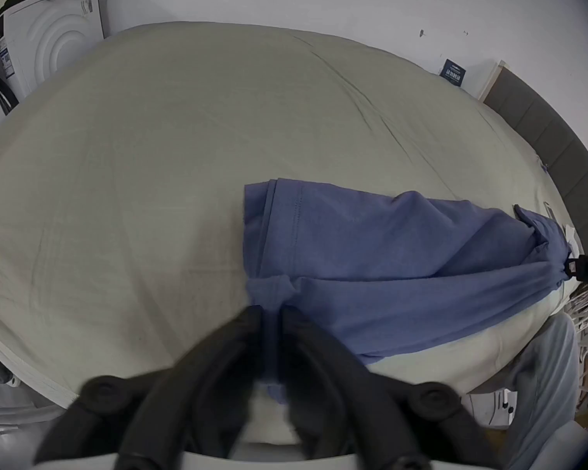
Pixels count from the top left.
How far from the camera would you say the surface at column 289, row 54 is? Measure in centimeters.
37.4 centimeters
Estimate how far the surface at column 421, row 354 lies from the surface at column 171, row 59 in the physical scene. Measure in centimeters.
57.9 centimeters
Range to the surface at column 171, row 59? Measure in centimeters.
29.2 centimeters
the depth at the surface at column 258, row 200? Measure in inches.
5.8 inches
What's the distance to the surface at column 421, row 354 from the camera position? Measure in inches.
5.9 inches
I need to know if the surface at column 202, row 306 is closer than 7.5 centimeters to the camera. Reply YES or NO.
NO
